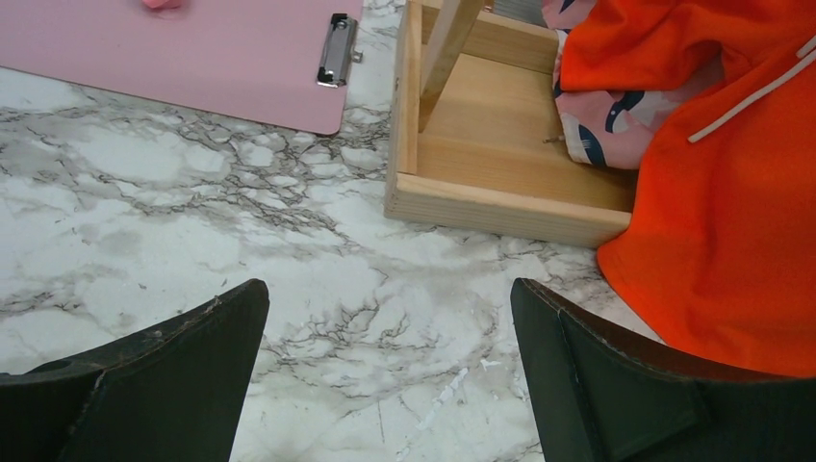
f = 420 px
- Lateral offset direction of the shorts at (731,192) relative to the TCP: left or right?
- right
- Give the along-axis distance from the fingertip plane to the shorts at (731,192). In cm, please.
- 17.9 cm
